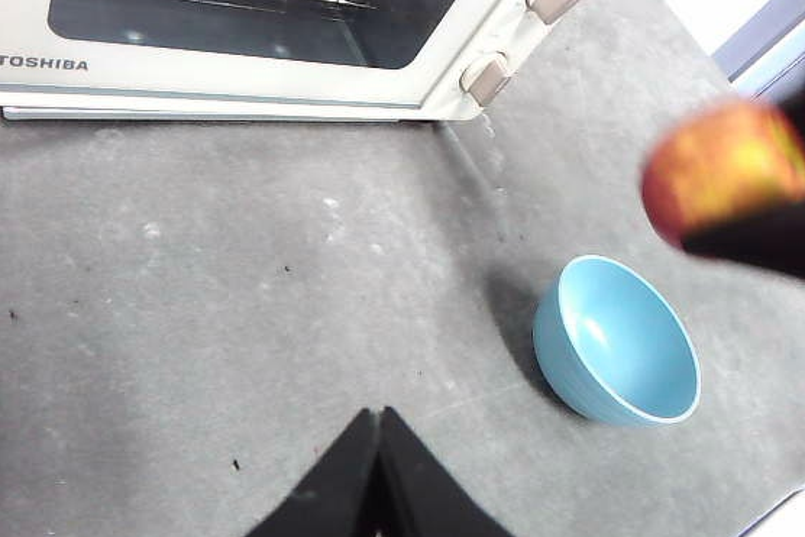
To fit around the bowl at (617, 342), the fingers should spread 12cm.
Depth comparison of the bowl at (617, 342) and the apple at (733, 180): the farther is the bowl.
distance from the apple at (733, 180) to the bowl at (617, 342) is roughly 30cm
